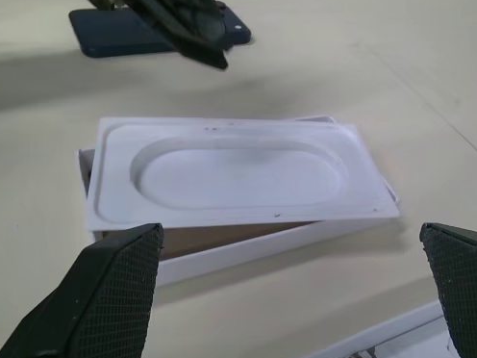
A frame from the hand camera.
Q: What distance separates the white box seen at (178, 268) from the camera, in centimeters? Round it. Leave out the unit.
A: 19
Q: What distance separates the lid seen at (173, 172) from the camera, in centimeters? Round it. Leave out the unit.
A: 23
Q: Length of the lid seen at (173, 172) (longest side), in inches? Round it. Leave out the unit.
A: 7
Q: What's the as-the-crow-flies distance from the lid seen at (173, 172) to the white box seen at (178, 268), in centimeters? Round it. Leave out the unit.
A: 7
